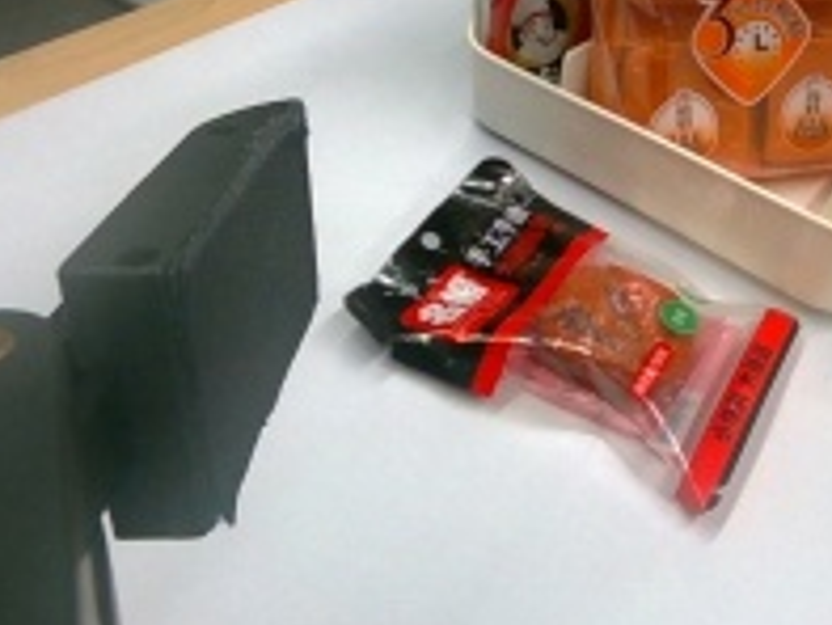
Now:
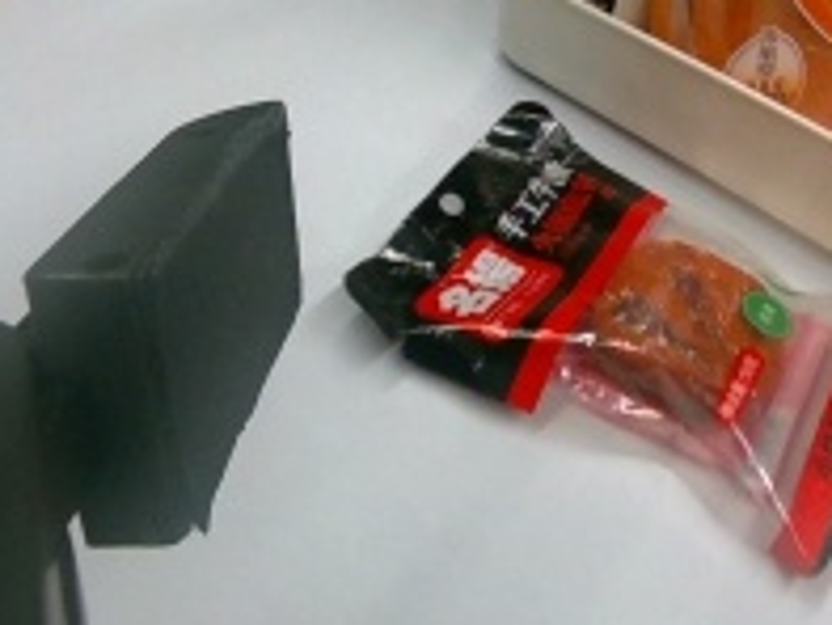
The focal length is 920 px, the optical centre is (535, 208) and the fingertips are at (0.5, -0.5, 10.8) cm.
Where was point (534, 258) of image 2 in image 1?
[495, 280]
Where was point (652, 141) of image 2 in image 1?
[597, 186]
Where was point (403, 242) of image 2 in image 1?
[392, 271]
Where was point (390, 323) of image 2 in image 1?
[382, 333]
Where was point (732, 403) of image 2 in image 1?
[644, 383]
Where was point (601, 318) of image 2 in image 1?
[545, 324]
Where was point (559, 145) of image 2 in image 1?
[519, 191]
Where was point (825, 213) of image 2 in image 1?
[738, 238]
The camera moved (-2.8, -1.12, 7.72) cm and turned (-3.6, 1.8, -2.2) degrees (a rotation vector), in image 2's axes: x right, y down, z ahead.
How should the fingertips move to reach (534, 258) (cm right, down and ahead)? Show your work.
In image 1: (495, 280)
Lens distortion: small
Without the rotation = (495, 280) rotated by (3.6, -1.8, 2.2) degrees = (465, 220)
Shift in x = 465 - 534 = -69 px
Pixels from centre = 465 - 535 = -70 px
Depth = (focal length * move right - pixels from centre * move ahead) / shift = (920 * (-2.8) - (-70) * 7.72) / (-69) = (-2576 - (-540.4)) / (-69) = -2035.6 / (-69) = 29.5 cm
Right of the camera = (x - centre x) * depth / focal length = (534 - 535) * 29.5 / 920 = 0.0 cm
Down from the camera = (y - centre y) * depth / focal length = (258 - 208) * 29.5 / 920 = 1.6 cm
From the fingertips = (right, down, depth) - fingertips = (0.0, 1.6, 29.5) - (0.5, -0.5, 10.8) = (-0.5, 2.1, 18.7) cm
Between the fingers? no
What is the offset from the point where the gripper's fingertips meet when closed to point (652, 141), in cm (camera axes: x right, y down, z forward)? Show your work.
In image 1: (597, 186)
Lens distortion: small
Without the rotation = (597, 186) rotated by (3.6, -1.8, 2.2) degrees = (570, 130)
Shift in x = 570 - 652 = -82 px
Pixels from centre = 570 - 535 = 35 px
Depth = (focal length * move right - pixels from centre * move ahead) / shift = (920 * (-2.8) - 35 * 7.72) / (-82) = (-2576 - 270.2) / (-82) = -2846.2 / (-82) = 34.7 cm
Right of the camera = (x - centre x) * depth / focal length = (652 - 535) * 34.7 / 920 = 4.4 cm
Down from the camera = (y - centre y) * depth / focal length = (141 - 208) * 34.7 / 920 = -2.5 cm
From the fingertips = (right, down, depth) - fingertips = (4.4, -2.5, 34.7) - (0.5, -0.5, 10.8) = (3.9, -2.0, 23.9) cm
Between the fingers? no
